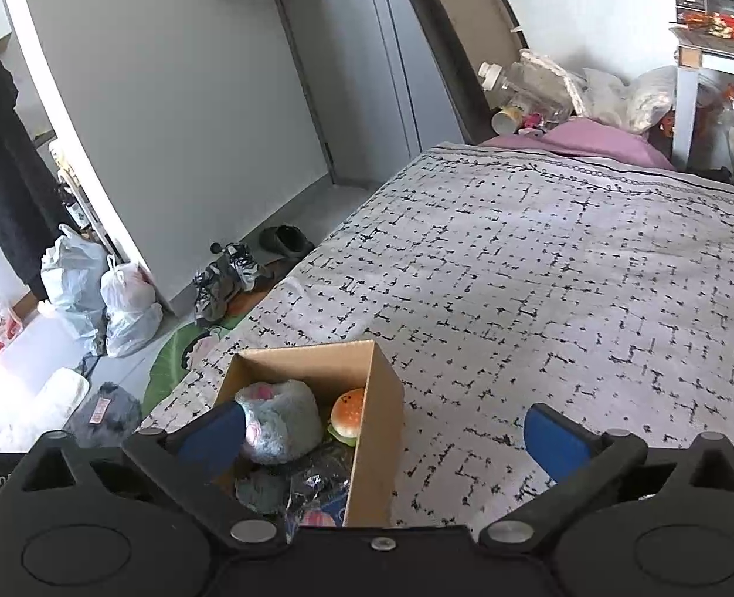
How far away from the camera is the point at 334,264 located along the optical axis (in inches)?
25.00

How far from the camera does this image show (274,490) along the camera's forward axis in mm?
367

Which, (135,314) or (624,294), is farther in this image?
(135,314)

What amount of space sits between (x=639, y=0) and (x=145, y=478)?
123.1cm

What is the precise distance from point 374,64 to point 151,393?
4.294 ft

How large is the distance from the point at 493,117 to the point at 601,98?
0.255 m

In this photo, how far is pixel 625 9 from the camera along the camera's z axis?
2.532ft

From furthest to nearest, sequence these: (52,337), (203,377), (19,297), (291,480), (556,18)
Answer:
(19,297)
(52,337)
(556,18)
(203,377)
(291,480)

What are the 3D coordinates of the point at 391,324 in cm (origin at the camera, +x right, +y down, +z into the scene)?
(2.9, 3.0, 51.6)

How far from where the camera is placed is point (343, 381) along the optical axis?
0.414m

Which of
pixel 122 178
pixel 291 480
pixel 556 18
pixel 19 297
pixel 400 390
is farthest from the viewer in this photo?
pixel 19 297

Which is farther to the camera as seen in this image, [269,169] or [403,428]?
[269,169]

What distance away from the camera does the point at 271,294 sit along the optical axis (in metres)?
0.614

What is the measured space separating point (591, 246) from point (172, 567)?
57.8 cm

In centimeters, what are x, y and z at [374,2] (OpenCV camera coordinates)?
(1.7, -97.0, 119.9)

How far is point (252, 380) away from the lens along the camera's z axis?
0.434m

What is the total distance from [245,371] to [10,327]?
7.028 feet

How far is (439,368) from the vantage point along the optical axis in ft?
1.476

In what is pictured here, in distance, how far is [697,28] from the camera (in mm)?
548

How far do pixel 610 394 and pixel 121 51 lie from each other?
146.4cm

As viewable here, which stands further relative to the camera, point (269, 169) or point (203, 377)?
point (269, 169)

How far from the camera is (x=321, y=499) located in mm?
338

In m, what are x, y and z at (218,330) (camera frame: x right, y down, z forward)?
(-0.469, 0.100, 1.332)
